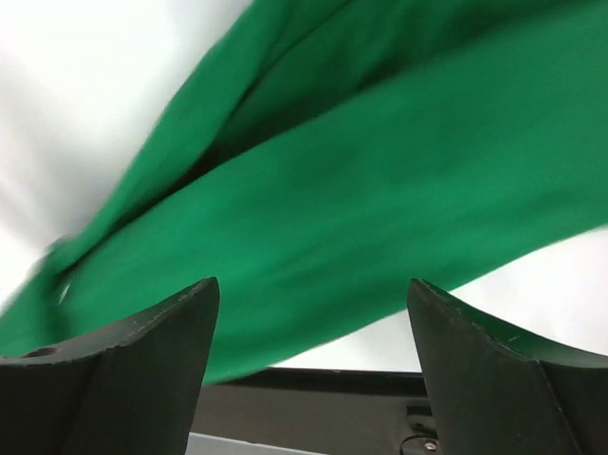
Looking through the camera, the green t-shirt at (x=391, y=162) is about 19.3 cm away.
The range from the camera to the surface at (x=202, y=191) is 22.0 cm.
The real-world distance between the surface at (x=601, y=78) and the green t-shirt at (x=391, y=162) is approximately 8.9 cm.
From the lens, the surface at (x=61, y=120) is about 28.4 cm away.
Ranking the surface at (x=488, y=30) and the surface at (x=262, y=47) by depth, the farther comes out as the surface at (x=262, y=47).
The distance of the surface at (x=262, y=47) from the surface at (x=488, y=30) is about 9.9 cm.
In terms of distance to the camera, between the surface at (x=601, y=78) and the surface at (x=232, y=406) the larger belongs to the surface at (x=232, y=406).
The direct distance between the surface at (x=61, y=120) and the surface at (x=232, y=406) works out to 36.5 cm.
